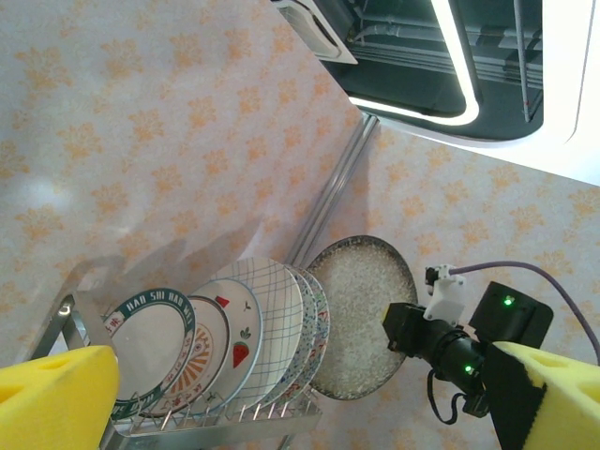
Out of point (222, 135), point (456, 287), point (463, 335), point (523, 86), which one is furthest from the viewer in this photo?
point (523, 86)

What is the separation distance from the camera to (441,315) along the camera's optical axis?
0.474 m

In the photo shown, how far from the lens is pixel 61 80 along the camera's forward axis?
44.8 cm

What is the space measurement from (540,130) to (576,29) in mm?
993

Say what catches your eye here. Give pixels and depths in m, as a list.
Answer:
- white strawberry plate [235, 328]: 0.553 m
- dark-rimmed plate [151, 342]: 0.498 m
- plaid-lined plate [277, 300]: 0.578 m
- large speckled plate [361, 320]: 0.608 m
- orange-patterned plate [202, 352]: 0.519 m

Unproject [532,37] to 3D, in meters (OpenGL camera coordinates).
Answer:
(1.441, 1.139, -2.215)

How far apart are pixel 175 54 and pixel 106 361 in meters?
0.537

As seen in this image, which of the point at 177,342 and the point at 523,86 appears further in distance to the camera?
the point at 523,86

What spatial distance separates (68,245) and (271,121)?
40.7 cm

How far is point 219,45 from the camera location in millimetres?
570

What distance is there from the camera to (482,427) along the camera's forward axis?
2.144ft

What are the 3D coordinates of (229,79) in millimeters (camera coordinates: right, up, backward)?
(-109, 243, -608)

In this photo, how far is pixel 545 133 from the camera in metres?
2.598

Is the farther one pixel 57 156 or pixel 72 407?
pixel 57 156

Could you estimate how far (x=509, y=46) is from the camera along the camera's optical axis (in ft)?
7.702

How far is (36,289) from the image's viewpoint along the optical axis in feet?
1.744

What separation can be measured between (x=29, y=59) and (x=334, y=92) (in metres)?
0.554

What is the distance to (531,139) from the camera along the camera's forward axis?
8.658 feet
